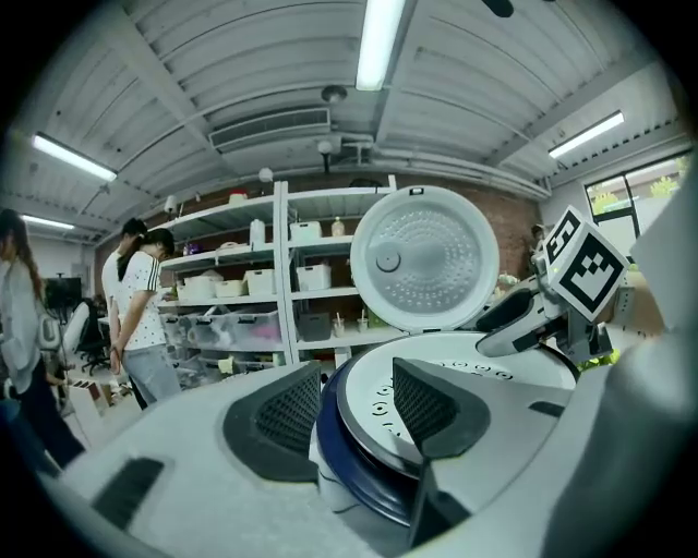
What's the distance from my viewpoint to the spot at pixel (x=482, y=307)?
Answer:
9.3 in
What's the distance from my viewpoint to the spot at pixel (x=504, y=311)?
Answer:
7.4 in
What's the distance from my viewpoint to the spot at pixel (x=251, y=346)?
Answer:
46.4 in
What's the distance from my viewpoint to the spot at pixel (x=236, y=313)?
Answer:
45.5 in
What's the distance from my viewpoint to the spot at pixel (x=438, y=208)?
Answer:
10.7 in
